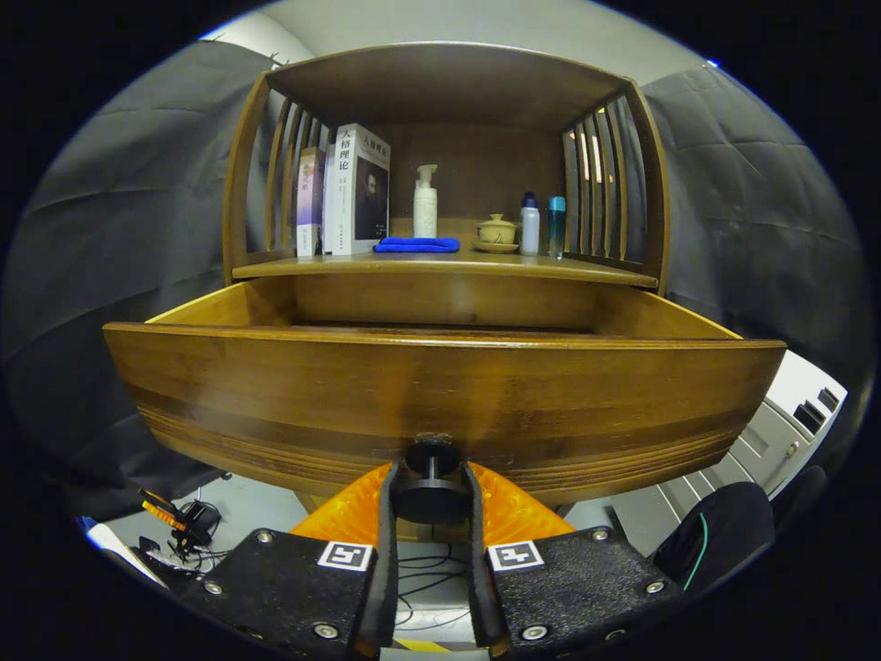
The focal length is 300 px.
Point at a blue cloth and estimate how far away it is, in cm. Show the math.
Pixel: (396, 244)
Opposite edges: (377, 244), (459, 244)
Span in pixels = 459 - 377 = 82 px
True span ≈ 13.9 cm
Distance from the camera = focal length × true span / span in pixels = 300 × 13.9 / 82 = 50.9 cm
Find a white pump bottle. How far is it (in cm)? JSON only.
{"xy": [425, 209], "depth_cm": 49.6}
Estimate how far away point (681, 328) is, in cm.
22.0
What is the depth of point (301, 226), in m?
0.453
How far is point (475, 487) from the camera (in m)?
0.109
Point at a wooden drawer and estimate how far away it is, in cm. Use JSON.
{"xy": [588, 386], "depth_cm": 13.4}
